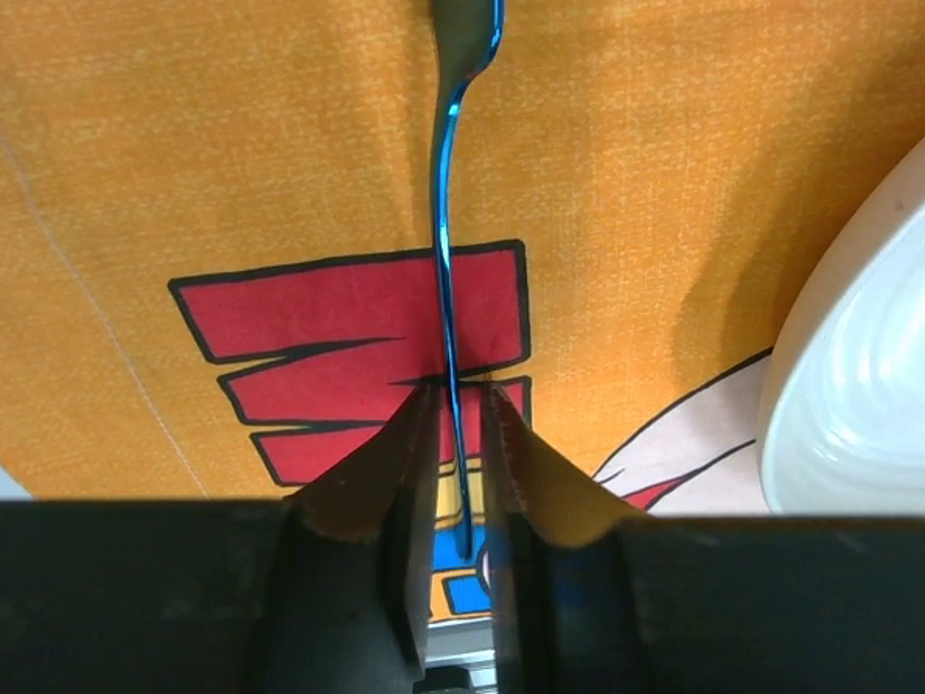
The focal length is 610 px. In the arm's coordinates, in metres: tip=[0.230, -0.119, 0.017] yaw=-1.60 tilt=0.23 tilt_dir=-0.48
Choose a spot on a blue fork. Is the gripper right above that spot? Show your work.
Blue fork: pixel (440, 182)
Going straight down, the gripper lands at: (456, 391)
Gap right in the image ≈ -0.003 m
Gap up in the image ≈ 0.057 m
Image right, in the arm's axes = (cos(yaw), sin(yaw)) = (cos(-1.60), sin(-1.60)) = (-0.029, -1.000)
Image up, in the arm's axes = (-sin(yaw), cos(yaw)) = (1.000, -0.029)
Move = gap right × image right + gap up × image up = -0.003 × (-0.029, -1.000) + 0.057 × (1.000, -0.029) = (0.057, 0.001) m
Goal = tip + move = (0.230, -0.119) + (0.057, 0.001) = (0.287, -0.118) m
Distance to move = √(0.057² + 0.001²) = 0.057 m
Lined up (within 0.02 m)? 0.057 ≥ 0.02, so no
